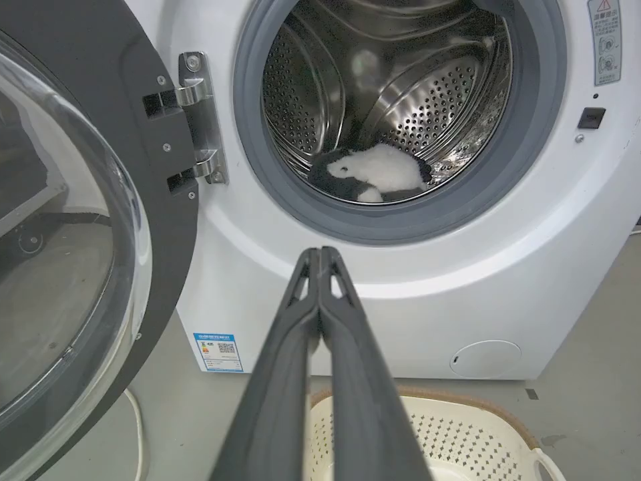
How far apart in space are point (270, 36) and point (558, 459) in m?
0.71

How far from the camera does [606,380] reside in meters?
0.60

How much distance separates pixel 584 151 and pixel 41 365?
57.3cm

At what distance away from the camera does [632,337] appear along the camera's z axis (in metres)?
0.67

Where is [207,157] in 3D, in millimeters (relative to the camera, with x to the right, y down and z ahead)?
(-126, -91, 356)

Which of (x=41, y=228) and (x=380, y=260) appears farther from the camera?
(x=380, y=260)

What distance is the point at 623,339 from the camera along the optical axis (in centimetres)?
67.1

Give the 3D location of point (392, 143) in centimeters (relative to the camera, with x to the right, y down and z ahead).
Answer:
(14.3, -19.3, 64.8)

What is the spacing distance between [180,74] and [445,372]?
0.59 meters

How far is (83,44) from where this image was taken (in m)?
0.21

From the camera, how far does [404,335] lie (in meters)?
0.51

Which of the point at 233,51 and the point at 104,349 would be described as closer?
the point at 104,349

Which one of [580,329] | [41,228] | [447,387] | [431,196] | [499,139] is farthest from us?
[580,329]

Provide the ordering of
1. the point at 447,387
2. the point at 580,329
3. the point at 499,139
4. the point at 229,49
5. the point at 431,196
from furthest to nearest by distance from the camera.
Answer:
1. the point at 580,329
2. the point at 447,387
3. the point at 431,196
4. the point at 499,139
5. the point at 229,49

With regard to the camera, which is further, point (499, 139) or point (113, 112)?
point (499, 139)

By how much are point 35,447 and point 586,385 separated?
796 millimetres

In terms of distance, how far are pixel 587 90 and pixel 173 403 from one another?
74.8cm

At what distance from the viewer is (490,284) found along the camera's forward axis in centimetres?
44.2

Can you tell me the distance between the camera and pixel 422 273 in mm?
459

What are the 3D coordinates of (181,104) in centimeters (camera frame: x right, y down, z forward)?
(-13.4, -13.1, 30.7)

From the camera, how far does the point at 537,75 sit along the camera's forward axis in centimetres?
31.1

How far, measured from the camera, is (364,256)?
0.45 metres

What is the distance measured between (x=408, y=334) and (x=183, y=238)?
14.15 inches
